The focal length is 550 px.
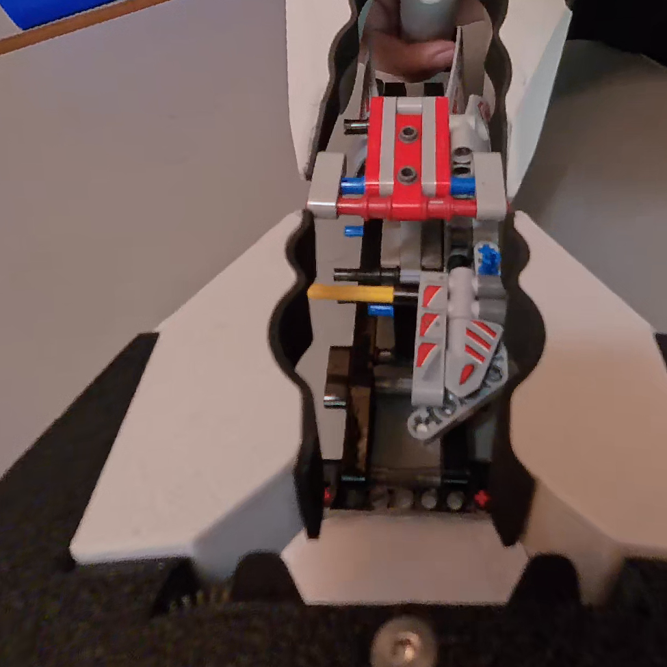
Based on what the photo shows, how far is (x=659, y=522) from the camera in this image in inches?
2.48

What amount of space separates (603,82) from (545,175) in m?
0.083

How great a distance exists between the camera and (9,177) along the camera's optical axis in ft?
1.097

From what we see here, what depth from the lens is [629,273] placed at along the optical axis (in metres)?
0.219

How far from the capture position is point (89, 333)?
0.863ft

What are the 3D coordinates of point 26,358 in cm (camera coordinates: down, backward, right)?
(0.7, -26.3, -12.9)

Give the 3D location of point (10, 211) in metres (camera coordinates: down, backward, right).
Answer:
(-0.070, -0.317, -0.168)

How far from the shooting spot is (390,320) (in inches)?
7.05

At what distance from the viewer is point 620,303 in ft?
0.308

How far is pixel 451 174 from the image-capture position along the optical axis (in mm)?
148

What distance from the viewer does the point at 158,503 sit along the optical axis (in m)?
0.073

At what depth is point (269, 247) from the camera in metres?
0.118

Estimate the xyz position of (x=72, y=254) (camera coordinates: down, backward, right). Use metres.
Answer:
(-0.043, -0.291, -0.125)
